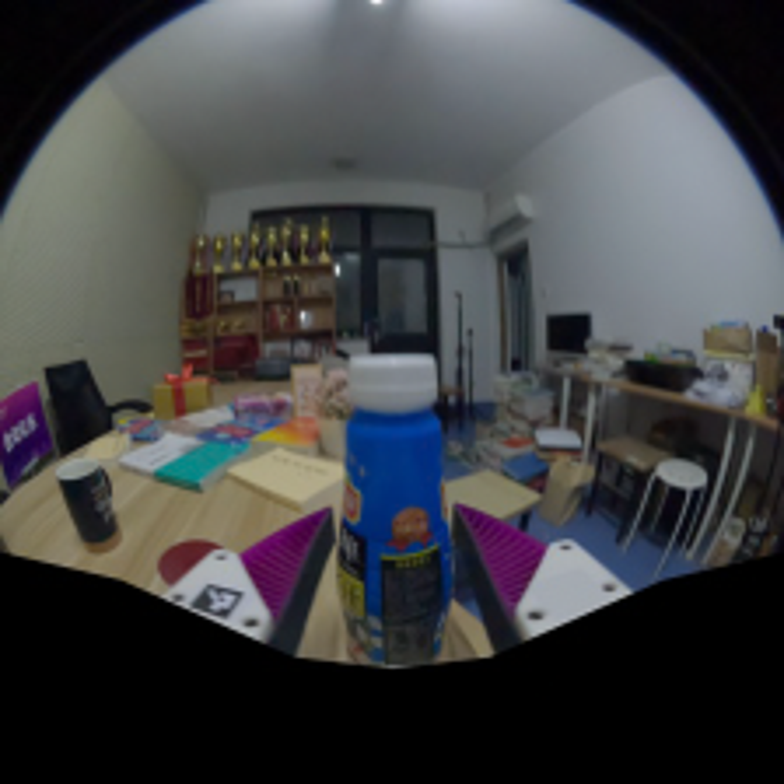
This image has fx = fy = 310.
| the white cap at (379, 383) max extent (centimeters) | 3.1 |
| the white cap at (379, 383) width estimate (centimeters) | 2.0 |
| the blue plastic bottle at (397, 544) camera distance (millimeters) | 102 |
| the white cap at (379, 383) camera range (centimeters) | 10.6 |
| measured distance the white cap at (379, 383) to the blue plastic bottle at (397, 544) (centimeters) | 5.9 |
